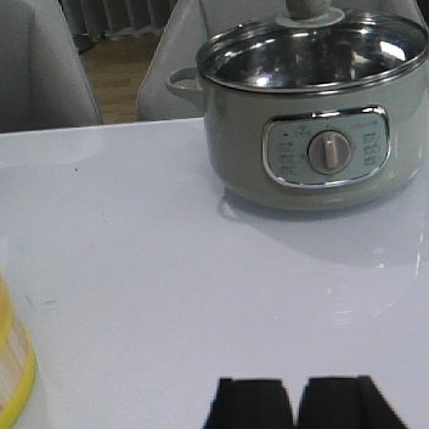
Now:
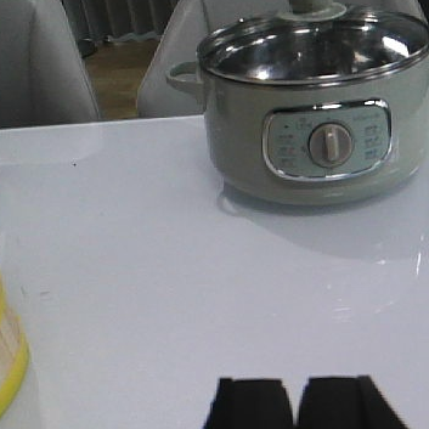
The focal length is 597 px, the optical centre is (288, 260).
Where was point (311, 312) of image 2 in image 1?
[313, 319]
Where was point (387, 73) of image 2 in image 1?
[385, 80]
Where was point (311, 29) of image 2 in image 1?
[310, 33]
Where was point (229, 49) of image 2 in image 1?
[227, 54]
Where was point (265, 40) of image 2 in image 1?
[264, 44]
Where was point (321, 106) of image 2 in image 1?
[320, 114]
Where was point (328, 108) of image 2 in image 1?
[327, 116]
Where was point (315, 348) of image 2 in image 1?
[317, 355]
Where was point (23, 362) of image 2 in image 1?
[31, 372]
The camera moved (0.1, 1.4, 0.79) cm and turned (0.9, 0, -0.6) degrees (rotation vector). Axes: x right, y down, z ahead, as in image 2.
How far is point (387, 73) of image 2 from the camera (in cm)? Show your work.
Same point in image 1: (385, 80)
Lens distortion: small
Without the rotation = (385, 80) rotated by (-0.9, 0, 0.6) degrees = (386, 91)
Parallax in y = 91 - 73 = 18 px
Pixels from centre = 91 - 260 = -169 px
Depth = (focal length · move down - pixels from centre · move ahead) / parallax = (597 · 1.4 - (-169) · 0.79) / 18 = (835.8 - (-133.51)) / 18 = 969.31 / 18 = 53.9 cm
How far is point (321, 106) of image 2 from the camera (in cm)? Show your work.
Same point in image 1: (320, 114)
Lens distortion: small
Without the rotation = (320, 114) rotated by (-0.9, 0, 0.6) degrees = (321, 124)
Parallax in y = 124 - 106 = 18 px
Pixels from centre = 124 - 260 = -136 px
Depth = (focal length · move down - pixels from centre · move ahead) / parallax = (597 · 1.4 - (-136) · 0.79) / 18 = (835.8 - (-107.44)) / 18 = 943.24 / 18 = 52.4 cm
